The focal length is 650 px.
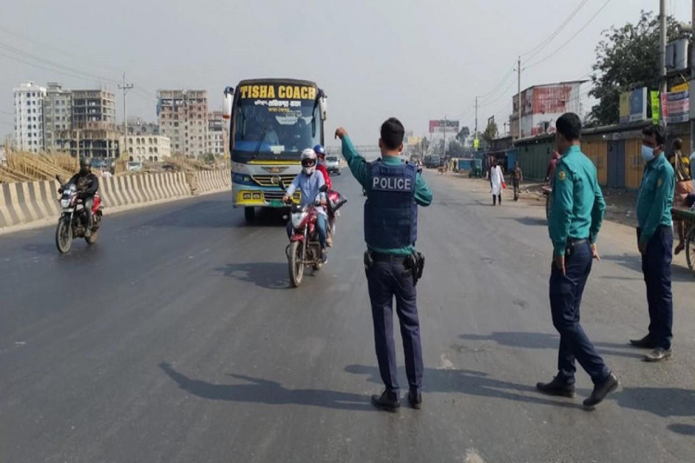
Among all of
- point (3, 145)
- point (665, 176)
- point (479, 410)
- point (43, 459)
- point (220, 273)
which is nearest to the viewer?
point (43, 459)

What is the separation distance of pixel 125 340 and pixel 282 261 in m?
4.65

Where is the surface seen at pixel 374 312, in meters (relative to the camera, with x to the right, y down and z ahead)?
(0.18, 0.54, 4.31)

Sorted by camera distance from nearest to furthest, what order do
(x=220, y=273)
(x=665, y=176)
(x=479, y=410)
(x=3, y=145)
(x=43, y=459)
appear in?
(x=43, y=459), (x=479, y=410), (x=665, y=176), (x=220, y=273), (x=3, y=145)

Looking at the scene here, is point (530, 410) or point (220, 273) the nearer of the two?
point (530, 410)

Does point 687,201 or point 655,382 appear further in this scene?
point 687,201

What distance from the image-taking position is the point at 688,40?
73.7 feet

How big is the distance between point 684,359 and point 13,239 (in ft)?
41.3

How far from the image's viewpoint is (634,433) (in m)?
3.91

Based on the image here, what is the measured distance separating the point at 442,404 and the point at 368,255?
1112 millimetres

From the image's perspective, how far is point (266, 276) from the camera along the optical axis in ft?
30.0

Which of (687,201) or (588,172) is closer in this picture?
(588,172)

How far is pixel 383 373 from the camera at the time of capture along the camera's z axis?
167 inches

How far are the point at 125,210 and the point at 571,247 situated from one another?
63.5 ft

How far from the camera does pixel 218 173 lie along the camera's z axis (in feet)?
139

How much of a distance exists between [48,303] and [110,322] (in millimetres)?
1318

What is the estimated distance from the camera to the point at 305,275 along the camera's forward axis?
9289 millimetres

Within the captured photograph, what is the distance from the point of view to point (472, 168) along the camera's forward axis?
5962 cm

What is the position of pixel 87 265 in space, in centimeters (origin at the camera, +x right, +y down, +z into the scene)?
(-395, 52, 996)

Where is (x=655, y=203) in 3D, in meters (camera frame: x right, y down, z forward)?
(2.56, -0.23, 5.44)

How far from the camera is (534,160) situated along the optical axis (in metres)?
48.4

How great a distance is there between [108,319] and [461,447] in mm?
4243

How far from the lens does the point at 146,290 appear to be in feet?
26.4
